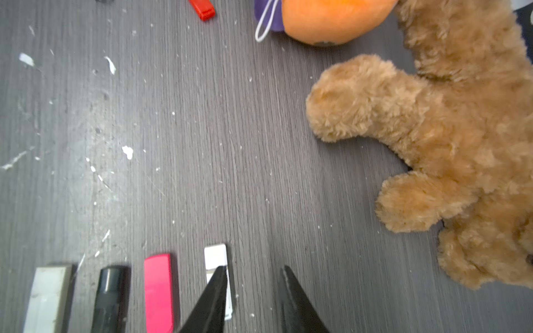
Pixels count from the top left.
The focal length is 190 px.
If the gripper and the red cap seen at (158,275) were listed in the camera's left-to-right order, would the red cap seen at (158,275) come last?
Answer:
no
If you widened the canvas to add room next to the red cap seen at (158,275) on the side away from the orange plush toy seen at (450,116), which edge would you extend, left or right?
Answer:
left
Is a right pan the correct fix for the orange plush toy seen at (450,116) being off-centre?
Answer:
yes
